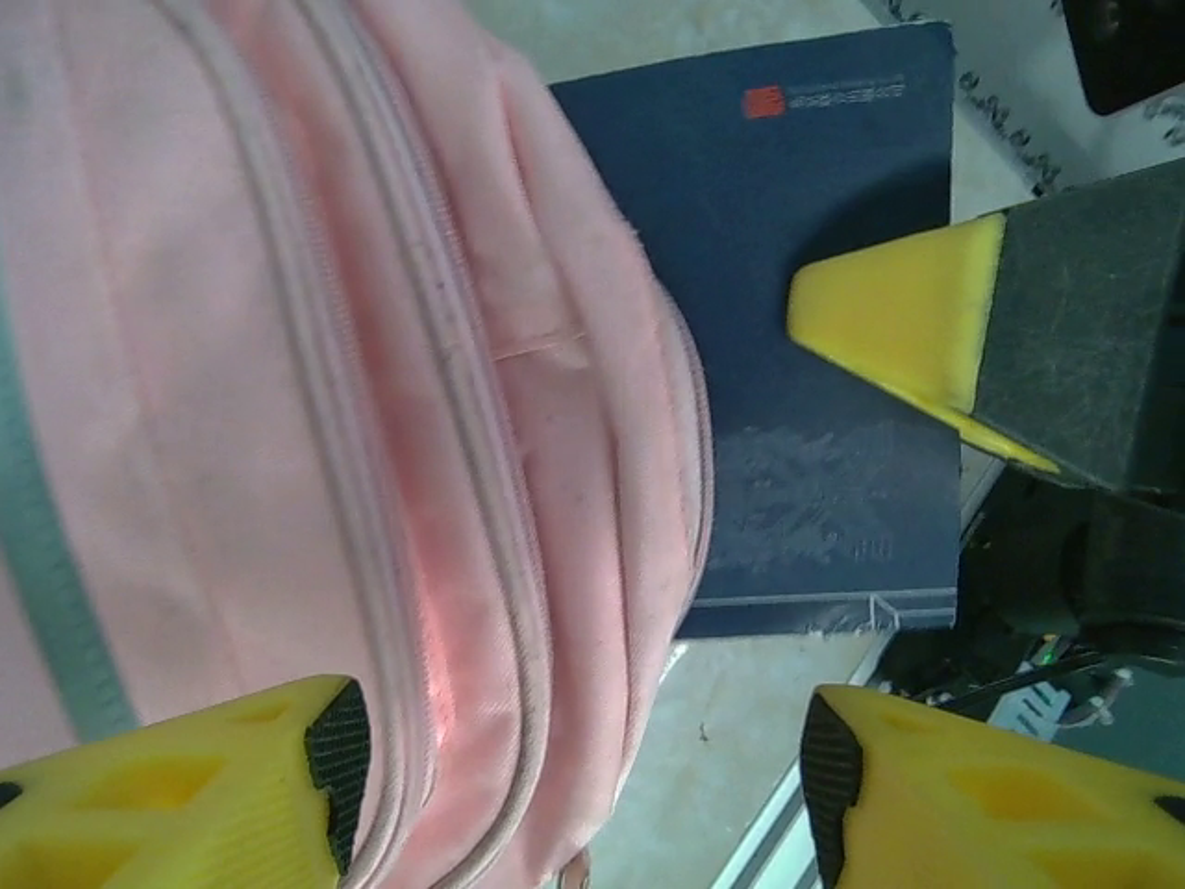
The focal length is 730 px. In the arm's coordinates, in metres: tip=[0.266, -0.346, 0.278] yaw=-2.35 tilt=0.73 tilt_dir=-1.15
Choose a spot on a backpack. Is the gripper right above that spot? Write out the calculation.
Backpack: pixel (278, 408)
Going straight down, the gripper lands at: (490, 674)
Offset right in the picture ≈ -0.046 m
Offset up in the picture ≈ 0.050 m
Picture right, in the arm's axes = (cos(yaw), sin(yaw)) = (cos(-2.35), sin(-2.35)) = (-0.703, -0.711)
Picture up, in the arm's axes = (-sin(yaw), cos(yaw)) = (0.711, -0.703)
Move = offset right * picture right + offset up * picture up = -0.046 * (-0.703, -0.711) + 0.050 * (0.711, -0.703) = (0.068, -0.002) m
Target = tip + move = (0.266, -0.346) + (0.068, -0.002) = (0.334, -0.348) m
Length of the move = sqrt(0.068^2 + (-0.002)^2) = 0.068 m
Lined up (within 0.02 m)? 0.068 >= 0.02, so no
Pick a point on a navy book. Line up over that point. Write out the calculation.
Navy book: pixel (741, 223)
Going straight down, the gripper lands at: (490, 674)
Offset right in the picture ≈ 0.042 m
Offset up in the picture ≈ 0.092 m
Picture right, in the arm's axes = (cos(yaw), sin(yaw)) = (cos(-2.35), sin(-2.35)) = (-0.703, -0.711)
Picture up, in the arm's axes = (-sin(yaw), cos(yaw)) = (0.711, -0.703)
Move = offset right * picture right + offset up * picture up = 0.042 * (-0.703, -0.711) + 0.092 * (0.711, -0.703) = (0.036, -0.095) m
Target = tip + move = (0.266, -0.346) + (0.036, -0.095) = (0.302, -0.441) m
Length of the move = sqrt(0.036^2 + (-0.095)^2) = 0.102 m
Lined up before moving (within 0.02 m)? 0.102 >= 0.02, so no
